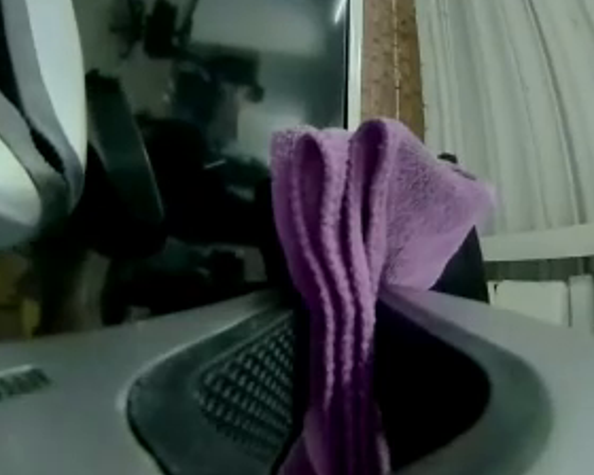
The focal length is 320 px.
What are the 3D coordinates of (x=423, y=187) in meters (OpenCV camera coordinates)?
(0.042, -0.015, 0.101)

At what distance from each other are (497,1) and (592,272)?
1.511 metres

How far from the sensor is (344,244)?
0.323ft

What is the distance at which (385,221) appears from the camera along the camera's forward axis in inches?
3.83

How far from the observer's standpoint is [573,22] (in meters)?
0.834

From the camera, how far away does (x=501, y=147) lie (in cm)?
132.2

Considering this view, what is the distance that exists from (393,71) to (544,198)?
3.047 ft

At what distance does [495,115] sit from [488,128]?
0.075 m

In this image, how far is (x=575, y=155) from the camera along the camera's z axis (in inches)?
37.58

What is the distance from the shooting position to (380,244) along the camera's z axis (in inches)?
3.85

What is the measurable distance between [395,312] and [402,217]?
0.030 metres

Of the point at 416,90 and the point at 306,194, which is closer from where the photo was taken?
the point at 306,194

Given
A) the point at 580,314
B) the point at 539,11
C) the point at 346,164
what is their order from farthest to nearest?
the point at 539,11 > the point at 580,314 > the point at 346,164

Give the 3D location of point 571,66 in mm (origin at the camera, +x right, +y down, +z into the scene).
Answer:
(1146, -633, 900)

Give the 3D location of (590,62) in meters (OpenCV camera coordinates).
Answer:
(1.167, -0.609, 0.813)

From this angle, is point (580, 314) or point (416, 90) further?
point (416, 90)

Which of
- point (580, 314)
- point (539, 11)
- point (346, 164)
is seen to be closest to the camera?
point (346, 164)

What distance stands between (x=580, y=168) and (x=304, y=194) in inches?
54.66

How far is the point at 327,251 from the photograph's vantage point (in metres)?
0.098

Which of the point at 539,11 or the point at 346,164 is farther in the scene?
the point at 539,11

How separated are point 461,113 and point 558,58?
25.93 inches

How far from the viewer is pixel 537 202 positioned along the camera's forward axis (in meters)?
1.152

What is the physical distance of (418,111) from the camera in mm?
1391
